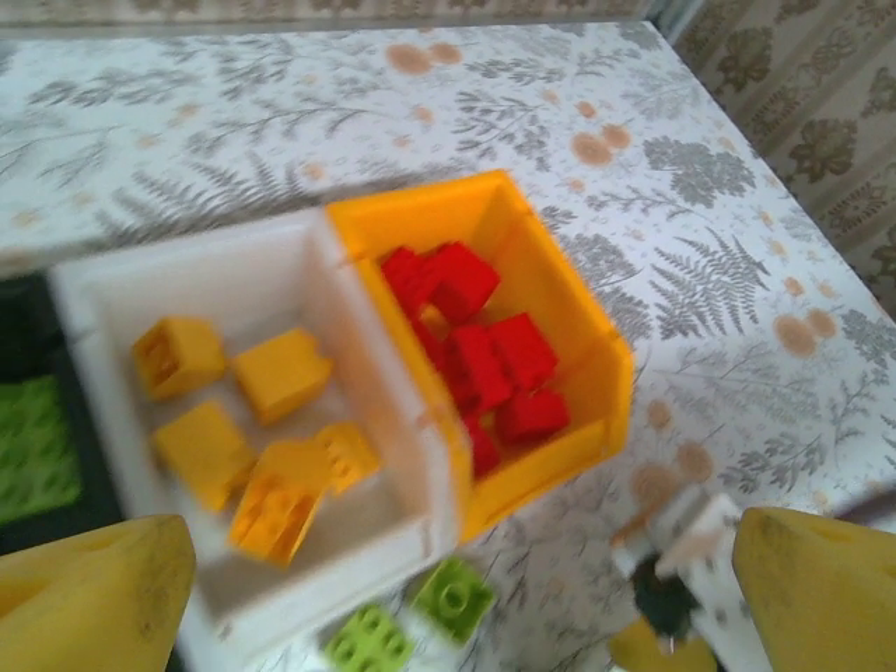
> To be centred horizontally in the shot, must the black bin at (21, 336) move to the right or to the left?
right
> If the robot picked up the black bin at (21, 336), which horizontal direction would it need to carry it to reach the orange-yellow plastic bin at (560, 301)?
right
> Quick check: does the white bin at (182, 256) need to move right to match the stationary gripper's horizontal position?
yes
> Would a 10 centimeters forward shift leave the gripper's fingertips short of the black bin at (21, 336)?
yes
